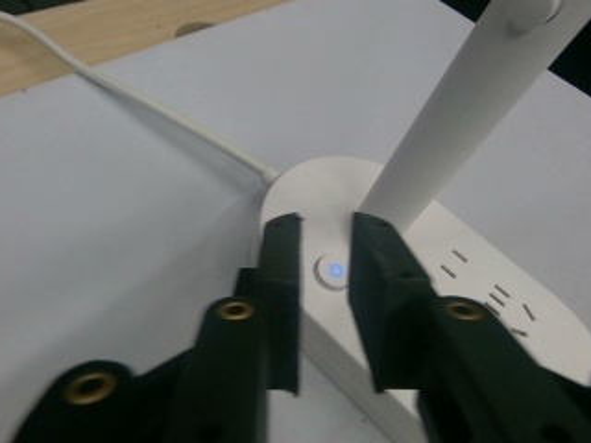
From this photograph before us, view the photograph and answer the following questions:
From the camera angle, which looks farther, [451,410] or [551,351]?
[551,351]

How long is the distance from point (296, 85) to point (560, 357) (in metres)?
0.220

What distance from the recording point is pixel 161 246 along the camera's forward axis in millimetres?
188

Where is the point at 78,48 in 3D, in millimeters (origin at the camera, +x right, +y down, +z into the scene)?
(-154, -122, 279)

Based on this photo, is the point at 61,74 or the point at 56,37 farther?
the point at 56,37

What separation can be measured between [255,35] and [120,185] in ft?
0.559

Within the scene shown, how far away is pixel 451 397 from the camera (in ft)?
0.200

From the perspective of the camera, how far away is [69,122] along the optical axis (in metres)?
0.216

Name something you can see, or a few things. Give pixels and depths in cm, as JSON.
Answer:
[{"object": "lit power button", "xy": [333, 270], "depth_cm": 16.5}]

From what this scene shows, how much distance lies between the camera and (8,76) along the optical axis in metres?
0.252

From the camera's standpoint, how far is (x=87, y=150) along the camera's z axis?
20.8 centimetres

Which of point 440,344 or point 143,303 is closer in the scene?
point 440,344

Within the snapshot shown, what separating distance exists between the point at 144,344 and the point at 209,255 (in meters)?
0.049

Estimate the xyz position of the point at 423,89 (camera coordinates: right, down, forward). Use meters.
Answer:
(0.101, -0.104, 0.318)

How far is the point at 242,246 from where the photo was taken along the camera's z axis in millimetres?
198

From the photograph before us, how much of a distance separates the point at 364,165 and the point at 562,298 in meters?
0.141

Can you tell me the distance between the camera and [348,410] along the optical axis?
6.56 inches

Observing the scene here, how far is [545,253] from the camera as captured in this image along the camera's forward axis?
0.817 feet
